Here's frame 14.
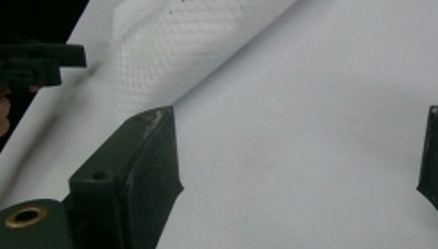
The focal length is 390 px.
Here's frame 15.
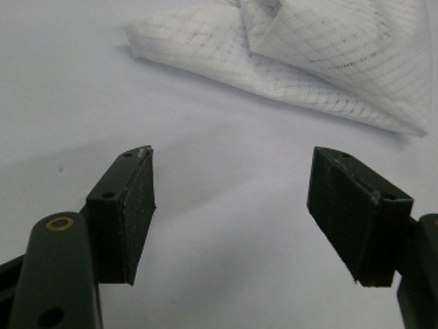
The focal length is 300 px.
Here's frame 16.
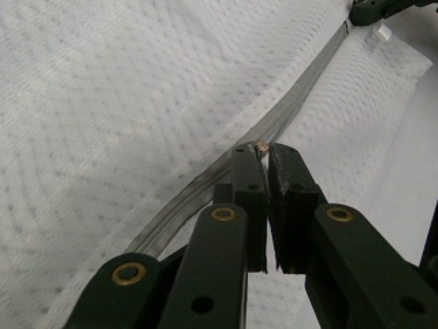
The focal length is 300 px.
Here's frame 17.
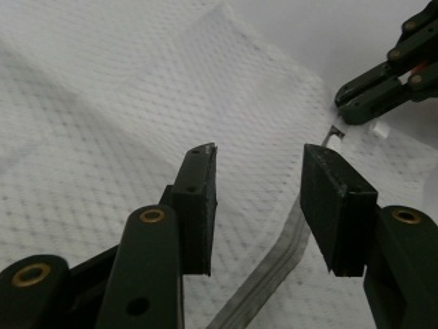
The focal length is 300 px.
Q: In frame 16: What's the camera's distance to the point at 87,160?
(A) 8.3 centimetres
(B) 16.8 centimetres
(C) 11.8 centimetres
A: (C) 11.8 centimetres
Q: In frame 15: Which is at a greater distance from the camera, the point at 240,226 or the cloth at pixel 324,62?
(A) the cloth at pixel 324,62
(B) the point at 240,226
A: (A) the cloth at pixel 324,62
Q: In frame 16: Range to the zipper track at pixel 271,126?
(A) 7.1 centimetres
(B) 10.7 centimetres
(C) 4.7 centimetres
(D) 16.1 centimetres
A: (D) 16.1 centimetres
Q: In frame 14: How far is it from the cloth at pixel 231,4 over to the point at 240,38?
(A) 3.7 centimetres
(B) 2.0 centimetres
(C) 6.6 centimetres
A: (B) 2.0 centimetres
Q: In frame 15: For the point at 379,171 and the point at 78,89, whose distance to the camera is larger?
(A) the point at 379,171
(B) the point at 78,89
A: (A) the point at 379,171
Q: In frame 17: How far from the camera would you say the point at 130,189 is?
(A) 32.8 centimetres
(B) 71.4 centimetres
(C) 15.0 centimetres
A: (C) 15.0 centimetres
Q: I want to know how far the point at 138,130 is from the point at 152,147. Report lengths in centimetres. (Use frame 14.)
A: 0.7 centimetres
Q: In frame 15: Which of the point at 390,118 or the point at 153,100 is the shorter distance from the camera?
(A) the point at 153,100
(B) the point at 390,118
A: (A) the point at 153,100
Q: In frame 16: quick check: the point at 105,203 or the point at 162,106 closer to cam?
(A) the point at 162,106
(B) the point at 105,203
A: (B) the point at 105,203
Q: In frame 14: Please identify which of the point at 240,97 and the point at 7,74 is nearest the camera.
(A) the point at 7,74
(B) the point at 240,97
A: (B) the point at 240,97
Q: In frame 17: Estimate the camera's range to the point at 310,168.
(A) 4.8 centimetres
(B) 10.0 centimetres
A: (B) 10.0 centimetres
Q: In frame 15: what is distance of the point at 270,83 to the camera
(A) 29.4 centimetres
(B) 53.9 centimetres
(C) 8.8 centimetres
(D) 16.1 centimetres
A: (D) 16.1 centimetres
